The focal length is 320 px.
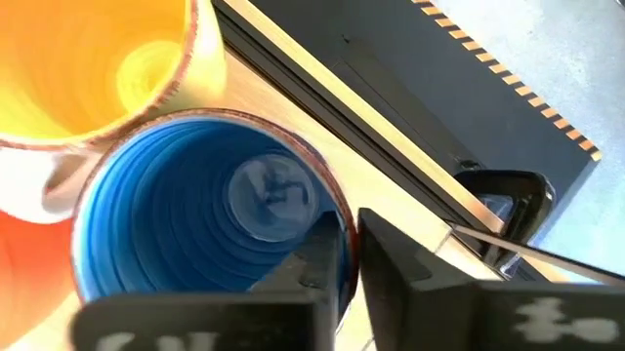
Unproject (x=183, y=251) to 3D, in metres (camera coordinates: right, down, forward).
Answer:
(-0.051, 0.030, 0.124)

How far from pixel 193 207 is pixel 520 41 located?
4.479 feet

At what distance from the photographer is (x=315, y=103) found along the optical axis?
0.204 metres

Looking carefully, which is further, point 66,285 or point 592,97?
point 592,97

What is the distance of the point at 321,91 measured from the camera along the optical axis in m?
0.209

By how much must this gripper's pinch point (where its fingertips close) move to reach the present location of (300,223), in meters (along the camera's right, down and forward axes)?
(-0.016, 0.005, 0.044)

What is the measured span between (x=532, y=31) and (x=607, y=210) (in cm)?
71.7

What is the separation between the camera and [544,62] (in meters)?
1.138

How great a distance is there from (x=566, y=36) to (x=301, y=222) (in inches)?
57.39

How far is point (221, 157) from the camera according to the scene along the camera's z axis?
13.4 centimetres

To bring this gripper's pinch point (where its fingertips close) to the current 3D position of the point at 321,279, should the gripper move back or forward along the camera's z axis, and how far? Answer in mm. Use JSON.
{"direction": "back", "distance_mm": 46}

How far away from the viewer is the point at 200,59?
103 millimetres

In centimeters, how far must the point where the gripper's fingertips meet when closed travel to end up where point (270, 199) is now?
5.3

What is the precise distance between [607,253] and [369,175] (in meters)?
1.479

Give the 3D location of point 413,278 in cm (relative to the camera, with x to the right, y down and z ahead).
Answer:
(2.0, 2.0, 6.3)

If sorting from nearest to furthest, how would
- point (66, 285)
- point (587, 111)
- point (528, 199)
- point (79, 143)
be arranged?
point (79, 143) < point (66, 285) < point (528, 199) < point (587, 111)

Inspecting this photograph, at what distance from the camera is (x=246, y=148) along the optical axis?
0.137 m

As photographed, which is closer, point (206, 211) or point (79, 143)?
point (79, 143)

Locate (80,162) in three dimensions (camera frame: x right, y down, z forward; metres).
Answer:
(-0.085, -0.005, 0.116)

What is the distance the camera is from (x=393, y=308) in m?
0.069

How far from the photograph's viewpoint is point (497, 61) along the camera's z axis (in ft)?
3.676

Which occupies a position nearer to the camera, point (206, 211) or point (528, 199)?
point (206, 211)

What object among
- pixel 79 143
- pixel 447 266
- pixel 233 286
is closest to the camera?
pixel 447 266

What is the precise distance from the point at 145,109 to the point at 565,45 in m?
1.500

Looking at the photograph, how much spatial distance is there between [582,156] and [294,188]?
136.4 centimetres

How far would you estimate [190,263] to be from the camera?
0.124 meters

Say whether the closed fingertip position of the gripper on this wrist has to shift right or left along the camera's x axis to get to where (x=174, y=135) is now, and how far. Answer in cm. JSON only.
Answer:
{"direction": "left", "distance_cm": 5.4}
